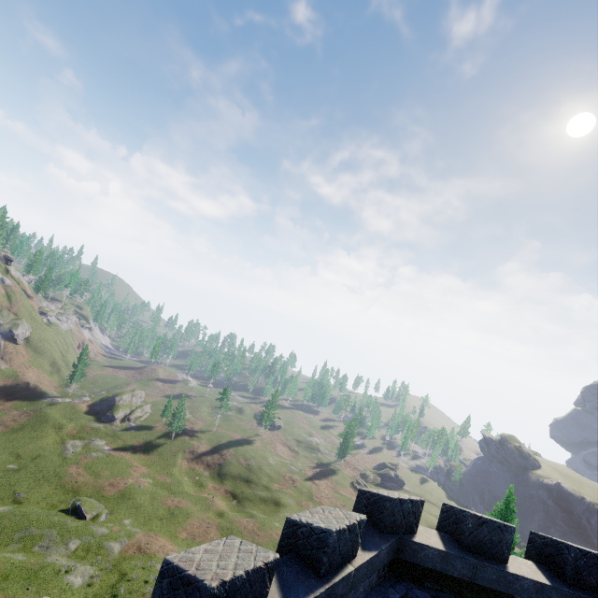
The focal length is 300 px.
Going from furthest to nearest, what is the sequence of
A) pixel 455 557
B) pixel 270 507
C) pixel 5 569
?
pixel 270 507 → pixel 5 569 → pixel 455 557

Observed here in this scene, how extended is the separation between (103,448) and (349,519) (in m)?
68.2

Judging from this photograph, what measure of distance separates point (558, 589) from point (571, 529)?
312ft

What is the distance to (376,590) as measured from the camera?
742 cm

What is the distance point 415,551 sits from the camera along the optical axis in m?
8.13

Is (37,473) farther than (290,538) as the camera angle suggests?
Yes

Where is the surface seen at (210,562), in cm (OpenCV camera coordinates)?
(-138, 410, 466)

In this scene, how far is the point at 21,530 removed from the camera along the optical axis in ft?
108

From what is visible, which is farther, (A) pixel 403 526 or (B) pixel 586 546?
(B) pixel 586 546

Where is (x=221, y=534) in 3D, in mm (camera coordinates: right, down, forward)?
(-11610, 35532, 45031)

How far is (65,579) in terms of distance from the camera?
1070 inches

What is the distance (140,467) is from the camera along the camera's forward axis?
56.9 m

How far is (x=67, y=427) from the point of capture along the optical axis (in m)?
60.2

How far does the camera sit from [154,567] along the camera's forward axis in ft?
107

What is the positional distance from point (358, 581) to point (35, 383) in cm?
9067

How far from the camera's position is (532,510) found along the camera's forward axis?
251 ft

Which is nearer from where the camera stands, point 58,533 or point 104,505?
point 58,533

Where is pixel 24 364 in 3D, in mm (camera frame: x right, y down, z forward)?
(-66668, 16014, 72688)

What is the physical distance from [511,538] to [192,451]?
72.6 m

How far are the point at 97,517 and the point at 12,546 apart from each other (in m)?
8.76

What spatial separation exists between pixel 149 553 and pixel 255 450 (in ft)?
144

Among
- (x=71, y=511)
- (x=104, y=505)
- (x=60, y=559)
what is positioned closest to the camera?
(x=60, y=559)

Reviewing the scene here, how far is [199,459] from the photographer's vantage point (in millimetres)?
67750
